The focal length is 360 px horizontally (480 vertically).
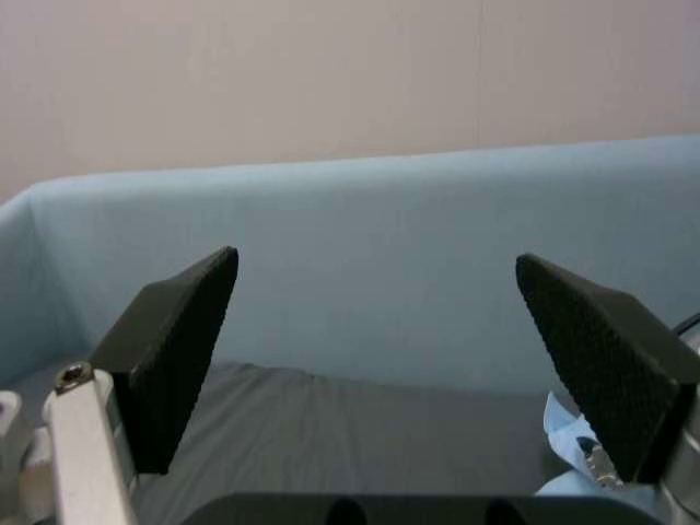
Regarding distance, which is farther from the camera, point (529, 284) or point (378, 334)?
point (378, 334)

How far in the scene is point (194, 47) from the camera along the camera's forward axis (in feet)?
1.87

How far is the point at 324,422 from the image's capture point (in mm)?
452

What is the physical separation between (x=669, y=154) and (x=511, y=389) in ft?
0.82

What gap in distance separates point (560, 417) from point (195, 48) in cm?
64.5

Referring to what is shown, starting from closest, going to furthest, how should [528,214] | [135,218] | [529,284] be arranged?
[529,284], [528,214], [135,218]

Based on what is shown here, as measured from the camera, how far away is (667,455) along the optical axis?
0.246 ft

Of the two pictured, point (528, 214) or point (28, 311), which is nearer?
point (528, 214)

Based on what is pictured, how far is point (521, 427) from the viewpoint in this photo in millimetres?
411

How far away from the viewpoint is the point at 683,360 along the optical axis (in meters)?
0.07

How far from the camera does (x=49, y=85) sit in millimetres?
652

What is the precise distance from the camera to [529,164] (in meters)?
0.39

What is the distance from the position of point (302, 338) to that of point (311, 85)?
28.5 centimetres

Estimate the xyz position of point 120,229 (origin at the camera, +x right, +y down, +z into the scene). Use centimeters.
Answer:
(-35.5, -4.2, 55.2)

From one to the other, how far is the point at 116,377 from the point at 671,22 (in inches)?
23.72

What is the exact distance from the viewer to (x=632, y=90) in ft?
1.45

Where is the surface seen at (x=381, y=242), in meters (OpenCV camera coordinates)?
(0.043, -0.021, 0.445)

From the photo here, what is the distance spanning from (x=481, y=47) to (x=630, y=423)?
476mm

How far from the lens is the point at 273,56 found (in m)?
0.54

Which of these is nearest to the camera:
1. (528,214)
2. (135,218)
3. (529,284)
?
(529,284)

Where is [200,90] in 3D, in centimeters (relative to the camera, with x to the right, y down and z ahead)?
(-24.3, -21.7, 58.5)

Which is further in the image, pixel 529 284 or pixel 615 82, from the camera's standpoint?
pixel 615 82

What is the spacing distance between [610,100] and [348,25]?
35.4 centimetres
